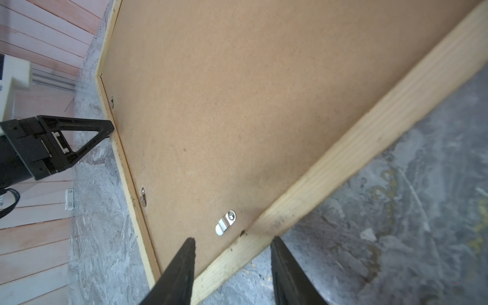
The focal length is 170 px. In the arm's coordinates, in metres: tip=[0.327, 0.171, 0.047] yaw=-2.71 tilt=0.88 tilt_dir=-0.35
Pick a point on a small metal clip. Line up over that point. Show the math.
Small metal clip: pixel (227, 219)
Going straight down, the gripper lands at: (250, 236)
Error right in the image ≈ -0.026 m
Error up in the image ≈ 0.004 m
Image right, in the arm's axes = (cos(yaw), sin(yaw)) = (cos(-2.71), sin(-2.71)) = (-0.908, -0.418)
Image up, in the arm's axes = (-sin(yaw), cos(yaw)) = (0.418, -0.908)
Move = error right * image right + error up * image up = -0.026 * (-0.908, -0.418) + 0.004 * (0.418, -0.908) = (0.025, 0.007) m
Goal = tip + move = (0.327, 0.171) + (0.025, 0.007) = (0.352, 0.178) m
Distance to move = sqrt(0.025^2 + 0.007^2) = 0.026 m
Lined up before moving (within 0.02 m)? 0.026 >= 0.02, so no
